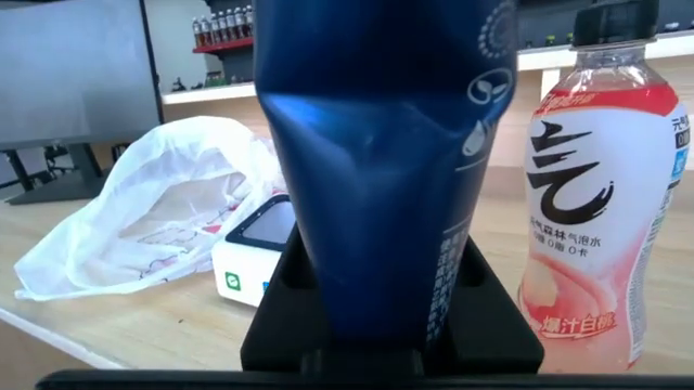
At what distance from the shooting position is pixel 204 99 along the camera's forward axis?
687mm

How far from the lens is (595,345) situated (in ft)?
0.626

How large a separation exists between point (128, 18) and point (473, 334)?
84.7cm

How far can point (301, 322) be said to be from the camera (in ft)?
0.239

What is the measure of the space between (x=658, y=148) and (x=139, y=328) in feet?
1.297

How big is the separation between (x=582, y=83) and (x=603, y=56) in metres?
0.013

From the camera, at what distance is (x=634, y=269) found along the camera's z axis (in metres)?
0.175

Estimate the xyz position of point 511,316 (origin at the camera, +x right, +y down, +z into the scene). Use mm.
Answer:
(34, 25, 73)

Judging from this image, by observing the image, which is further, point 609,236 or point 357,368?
point 609,236

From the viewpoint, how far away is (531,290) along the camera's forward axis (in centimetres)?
20.9

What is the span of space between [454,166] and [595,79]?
0.526ft

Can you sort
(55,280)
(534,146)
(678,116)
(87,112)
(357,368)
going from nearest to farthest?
(357,368)
(678,116)
(534,146)
(55,280)
(87,112)

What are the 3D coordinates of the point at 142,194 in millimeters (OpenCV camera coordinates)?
(-317, 1, 558)

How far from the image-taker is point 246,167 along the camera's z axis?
572 mm

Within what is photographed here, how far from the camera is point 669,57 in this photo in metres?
0.376

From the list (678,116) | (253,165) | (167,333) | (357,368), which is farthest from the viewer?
(253,165)

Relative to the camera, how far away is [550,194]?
0.181 meters

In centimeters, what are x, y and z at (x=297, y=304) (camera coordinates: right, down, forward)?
(-1.0, 2.4, 7.7)

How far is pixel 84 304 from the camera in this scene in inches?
14.70

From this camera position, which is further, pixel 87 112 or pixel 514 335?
pixel 87 112

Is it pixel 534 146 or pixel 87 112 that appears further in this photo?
pixel 87 112

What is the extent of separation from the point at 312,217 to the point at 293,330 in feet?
0.092

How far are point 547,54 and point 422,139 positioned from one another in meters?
0.463
